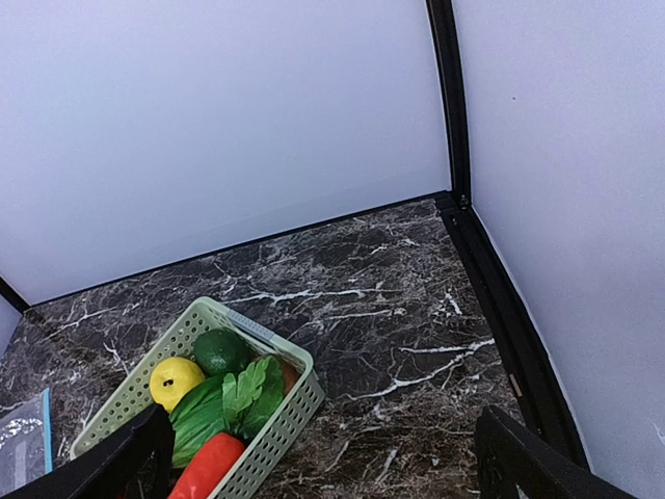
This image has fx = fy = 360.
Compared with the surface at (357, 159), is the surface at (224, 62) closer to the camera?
Yes
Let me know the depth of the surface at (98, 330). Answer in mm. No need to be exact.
610 millimetres
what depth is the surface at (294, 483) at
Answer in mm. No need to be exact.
330 millimetres
